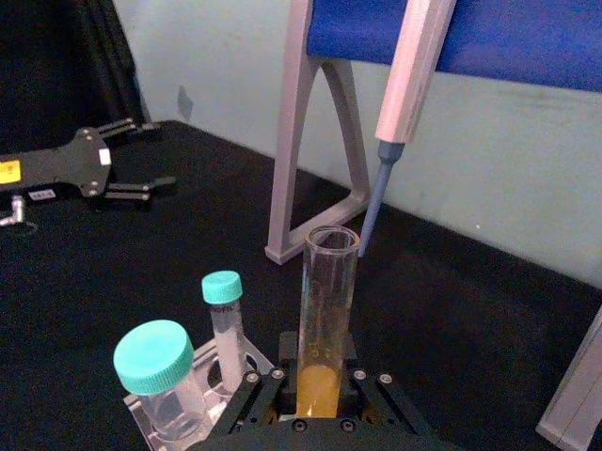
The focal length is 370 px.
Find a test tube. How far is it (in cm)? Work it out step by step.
Location: (312, 373)
Edge pixels: (301, 319), (347, 325)
Span in pixels = √((347 - 301)² + (325 - 319)²) = 46 px
True span ≈ 1.6 cm
Depth = focal length · true span / span in pixels = 370 · 1.6 / 46 = 12.9 cm
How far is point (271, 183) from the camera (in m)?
0.555
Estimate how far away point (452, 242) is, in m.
0.412
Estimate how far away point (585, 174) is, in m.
0.316
